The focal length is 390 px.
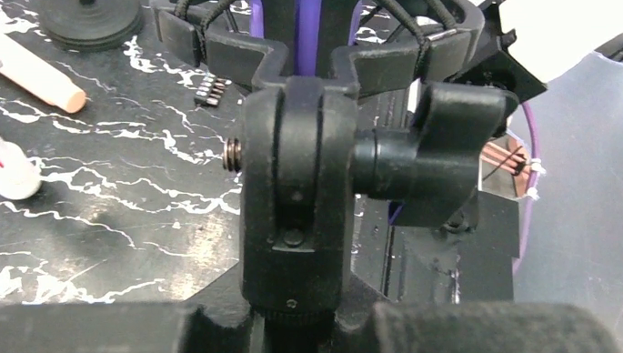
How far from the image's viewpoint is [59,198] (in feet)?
1.101

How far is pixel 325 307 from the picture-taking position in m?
0.069

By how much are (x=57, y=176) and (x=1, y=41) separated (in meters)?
0.155

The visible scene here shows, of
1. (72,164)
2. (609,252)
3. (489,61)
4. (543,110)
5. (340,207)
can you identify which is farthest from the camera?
(543,110)

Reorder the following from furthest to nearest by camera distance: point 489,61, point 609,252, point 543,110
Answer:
1. point 543,110
2. point 609,252
3. point 489,61

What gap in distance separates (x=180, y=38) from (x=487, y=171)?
1.327 ft

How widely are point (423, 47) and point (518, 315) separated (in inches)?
2.82

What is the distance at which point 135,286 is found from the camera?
0.311m

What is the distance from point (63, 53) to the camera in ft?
1.359

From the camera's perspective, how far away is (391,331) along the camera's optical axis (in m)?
0.032

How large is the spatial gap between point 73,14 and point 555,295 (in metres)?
0.568

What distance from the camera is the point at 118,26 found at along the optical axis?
42.4 cm

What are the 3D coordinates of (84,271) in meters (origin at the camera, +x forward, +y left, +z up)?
(0.310, 0.185, -0.077)

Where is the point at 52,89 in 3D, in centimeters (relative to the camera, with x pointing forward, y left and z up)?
(35.9, 24.2, 8.1)

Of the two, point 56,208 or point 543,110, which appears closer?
point 56,208

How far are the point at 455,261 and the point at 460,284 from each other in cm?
2.2

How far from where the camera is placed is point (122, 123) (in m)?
0.384

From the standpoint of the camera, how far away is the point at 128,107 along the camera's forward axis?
15.51 inches

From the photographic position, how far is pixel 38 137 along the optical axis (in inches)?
14.21

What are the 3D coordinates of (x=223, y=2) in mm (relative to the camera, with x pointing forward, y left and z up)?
(95, 21, 42)

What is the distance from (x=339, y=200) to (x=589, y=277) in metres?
0.433

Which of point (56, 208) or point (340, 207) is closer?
point (340, 207)

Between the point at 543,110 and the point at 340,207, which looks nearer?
the point at 340,207
